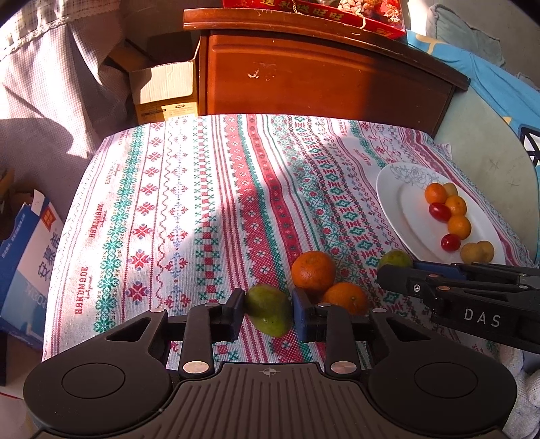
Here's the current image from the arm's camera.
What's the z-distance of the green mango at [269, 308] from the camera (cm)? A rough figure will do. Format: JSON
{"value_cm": 14}
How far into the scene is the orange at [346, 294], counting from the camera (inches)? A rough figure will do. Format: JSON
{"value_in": 6}
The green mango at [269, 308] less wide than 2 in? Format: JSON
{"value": true}
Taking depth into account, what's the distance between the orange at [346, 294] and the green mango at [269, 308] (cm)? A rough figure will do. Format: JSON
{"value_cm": 5}
